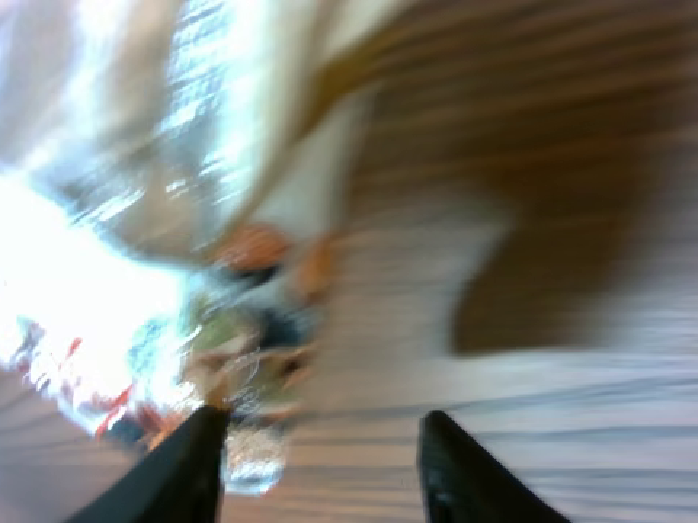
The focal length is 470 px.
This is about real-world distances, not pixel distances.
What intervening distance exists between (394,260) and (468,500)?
0.168ft

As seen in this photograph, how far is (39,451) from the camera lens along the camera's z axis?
22.2cm

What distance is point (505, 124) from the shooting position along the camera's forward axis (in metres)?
0.084

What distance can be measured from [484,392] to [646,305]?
1.54 inches

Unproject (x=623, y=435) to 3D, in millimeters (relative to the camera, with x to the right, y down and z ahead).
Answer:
(59, 37, 103)

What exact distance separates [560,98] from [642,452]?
77 mm

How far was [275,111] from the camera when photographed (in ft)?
0.311

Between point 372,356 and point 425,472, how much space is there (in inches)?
1.30

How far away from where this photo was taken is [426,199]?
95mm

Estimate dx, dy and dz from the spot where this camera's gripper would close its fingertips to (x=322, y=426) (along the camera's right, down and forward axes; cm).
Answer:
(-0.3, 1.4, 4.2)

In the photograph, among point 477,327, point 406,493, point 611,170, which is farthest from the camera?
point 406,493

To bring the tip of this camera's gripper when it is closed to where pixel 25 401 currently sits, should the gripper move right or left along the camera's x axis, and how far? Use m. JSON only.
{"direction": "left", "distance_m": 0.140}

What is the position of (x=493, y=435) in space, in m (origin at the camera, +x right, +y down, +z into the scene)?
(0.035, 0.042, 0.116)

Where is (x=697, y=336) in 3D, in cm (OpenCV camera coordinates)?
(6.4, 1.4, 8.9)

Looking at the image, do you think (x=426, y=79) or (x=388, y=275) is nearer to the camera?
(x=426, y=79)

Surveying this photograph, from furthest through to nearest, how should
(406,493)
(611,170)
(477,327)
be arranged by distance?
(406,493) → (477,327) → (611,170)

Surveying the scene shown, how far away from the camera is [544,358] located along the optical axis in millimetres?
102

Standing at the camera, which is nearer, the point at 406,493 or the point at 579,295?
the point at 579,295

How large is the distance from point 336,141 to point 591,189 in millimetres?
47

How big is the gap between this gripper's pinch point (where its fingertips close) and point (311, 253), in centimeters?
3.9

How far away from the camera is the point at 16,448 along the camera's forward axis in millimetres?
232

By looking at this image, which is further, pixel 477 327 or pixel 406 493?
pixel 406 493

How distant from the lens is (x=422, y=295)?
10.5 centimetres

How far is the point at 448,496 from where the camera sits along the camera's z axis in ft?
0.248

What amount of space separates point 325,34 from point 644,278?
73mm

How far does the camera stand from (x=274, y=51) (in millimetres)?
90

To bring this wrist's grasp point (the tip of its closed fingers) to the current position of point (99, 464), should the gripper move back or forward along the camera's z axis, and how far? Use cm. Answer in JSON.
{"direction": "forward", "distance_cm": 10.8}
